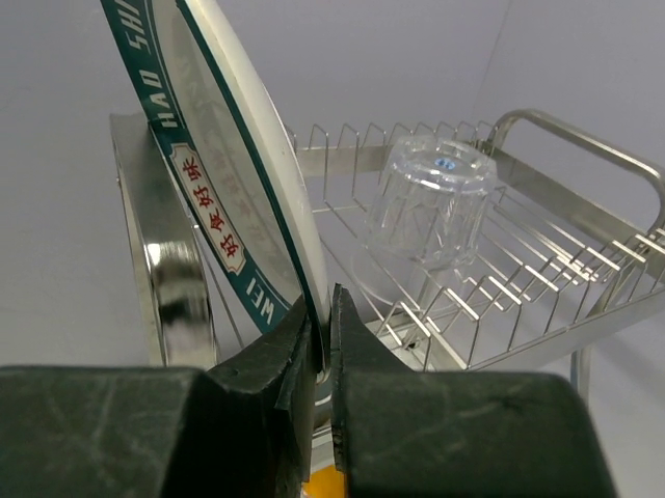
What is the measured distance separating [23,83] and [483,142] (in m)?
0.439

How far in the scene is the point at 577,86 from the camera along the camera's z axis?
17.65 inches

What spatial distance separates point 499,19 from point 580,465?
0.592m

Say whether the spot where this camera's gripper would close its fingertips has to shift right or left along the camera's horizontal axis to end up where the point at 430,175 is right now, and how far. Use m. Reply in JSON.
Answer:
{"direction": "right", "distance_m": 0.056}

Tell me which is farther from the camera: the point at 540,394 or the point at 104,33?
the point at 104,33

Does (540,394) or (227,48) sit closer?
(540,394)

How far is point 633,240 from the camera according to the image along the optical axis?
350 mm

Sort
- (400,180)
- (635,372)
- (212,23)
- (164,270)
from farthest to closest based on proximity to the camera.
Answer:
(635,372) > (400,180) > (164,270) > (212,23)

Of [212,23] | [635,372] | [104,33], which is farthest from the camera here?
[635,372]

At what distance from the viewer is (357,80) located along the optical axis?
1.515 feet

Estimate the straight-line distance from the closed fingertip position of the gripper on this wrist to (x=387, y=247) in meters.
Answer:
0.121

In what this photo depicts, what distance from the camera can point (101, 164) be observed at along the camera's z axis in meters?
0.379

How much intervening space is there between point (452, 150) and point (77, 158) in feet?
1.083

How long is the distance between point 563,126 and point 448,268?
9.26 inches

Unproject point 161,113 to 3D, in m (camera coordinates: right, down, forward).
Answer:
(-0.087, -0.065, 0.195)

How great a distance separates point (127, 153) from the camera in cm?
21.2

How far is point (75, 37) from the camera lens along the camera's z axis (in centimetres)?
32.1

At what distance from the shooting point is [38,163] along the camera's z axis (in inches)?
13.96

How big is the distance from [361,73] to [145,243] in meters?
0.372

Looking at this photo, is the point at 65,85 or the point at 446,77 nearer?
the point at 65,85

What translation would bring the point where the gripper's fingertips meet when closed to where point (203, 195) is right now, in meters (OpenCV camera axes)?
(-0.062, -0.044, 0.049)

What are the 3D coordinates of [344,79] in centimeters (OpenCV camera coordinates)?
(0.4, -18.8, 45.3)

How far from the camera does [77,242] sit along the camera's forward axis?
16.02 inches

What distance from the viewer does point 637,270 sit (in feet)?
1.142

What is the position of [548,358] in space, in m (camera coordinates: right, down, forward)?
(0.117, 0.063, 0.228)

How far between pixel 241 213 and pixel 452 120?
18.17 inches

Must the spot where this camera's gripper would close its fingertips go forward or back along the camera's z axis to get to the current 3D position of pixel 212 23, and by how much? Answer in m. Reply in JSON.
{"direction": "back", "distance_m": 0.060}
